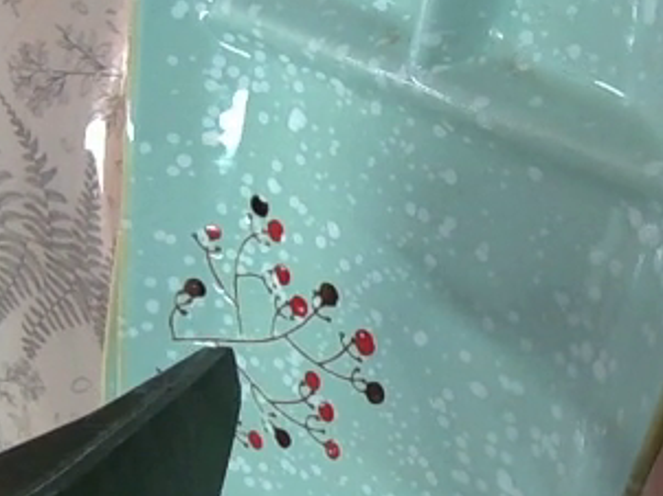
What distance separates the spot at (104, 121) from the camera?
28.1 cm from the camera.
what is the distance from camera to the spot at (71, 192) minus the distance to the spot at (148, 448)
Around 18.9 cm, I think.
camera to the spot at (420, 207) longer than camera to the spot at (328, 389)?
no
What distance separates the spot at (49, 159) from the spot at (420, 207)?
~17.3 cm
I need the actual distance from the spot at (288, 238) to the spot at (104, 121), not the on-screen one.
roughly 11.1 cm
